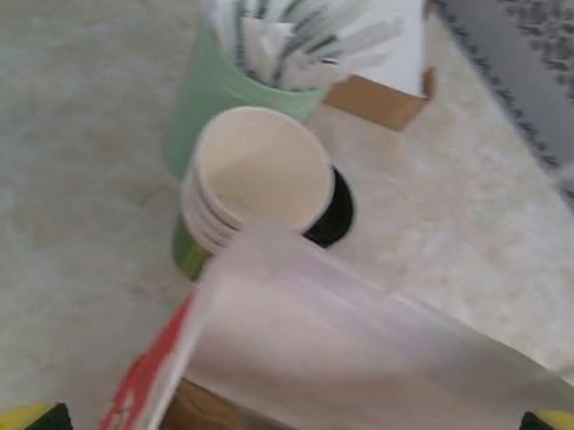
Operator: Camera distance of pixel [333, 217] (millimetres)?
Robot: 502
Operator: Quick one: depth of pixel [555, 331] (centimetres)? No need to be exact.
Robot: 58
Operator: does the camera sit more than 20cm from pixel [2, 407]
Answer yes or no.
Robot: yes
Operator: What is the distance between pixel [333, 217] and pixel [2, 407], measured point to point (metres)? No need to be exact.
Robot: 0.31
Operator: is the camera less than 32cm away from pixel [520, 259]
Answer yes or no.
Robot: no
